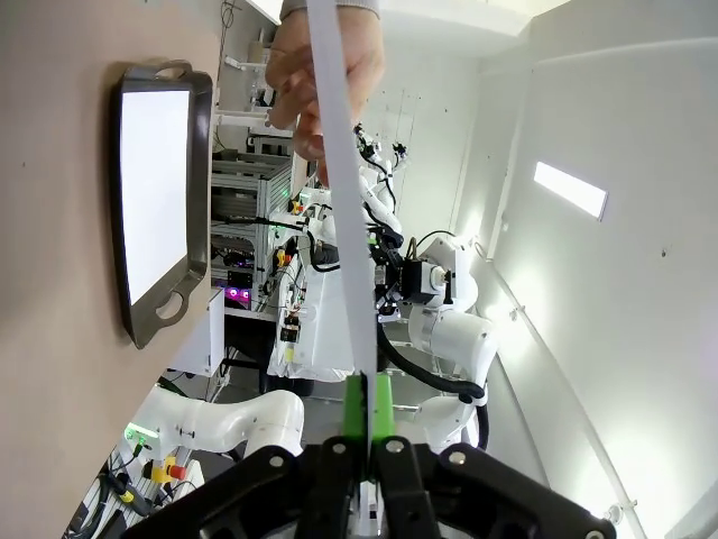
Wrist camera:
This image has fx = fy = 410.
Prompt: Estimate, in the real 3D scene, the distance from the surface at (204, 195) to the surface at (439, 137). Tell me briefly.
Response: Around 4.98 m, point to point.

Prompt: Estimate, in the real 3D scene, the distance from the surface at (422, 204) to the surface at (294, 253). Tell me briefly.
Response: Around 3.37 m, point to point.

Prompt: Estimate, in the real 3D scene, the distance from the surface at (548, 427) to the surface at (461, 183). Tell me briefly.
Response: Around 3.68 m, point to point.

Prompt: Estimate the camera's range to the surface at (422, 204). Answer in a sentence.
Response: I'd say 5.56 m.

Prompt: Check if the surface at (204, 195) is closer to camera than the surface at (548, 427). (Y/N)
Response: Y

